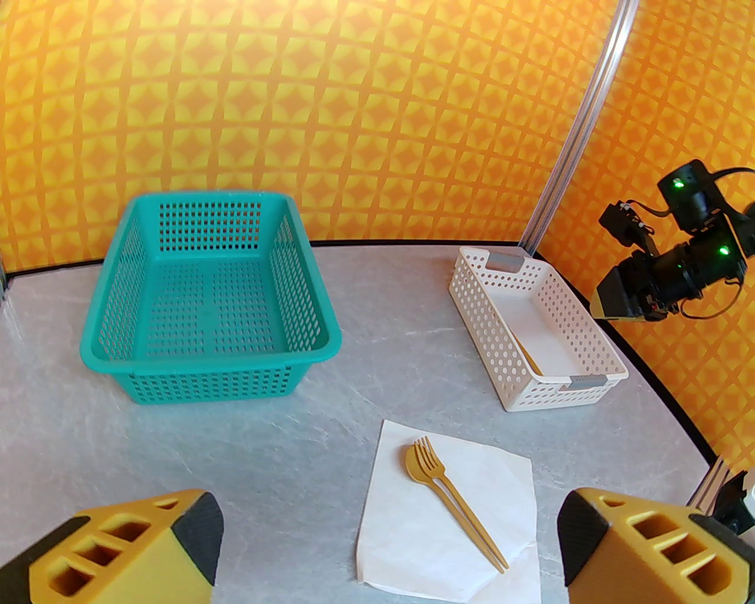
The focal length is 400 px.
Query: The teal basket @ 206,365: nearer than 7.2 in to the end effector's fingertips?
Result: No
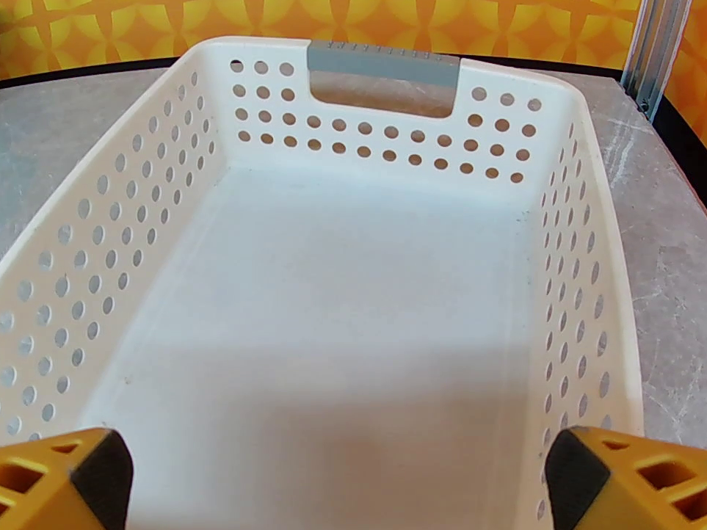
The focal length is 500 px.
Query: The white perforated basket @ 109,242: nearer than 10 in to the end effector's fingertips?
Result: Yes
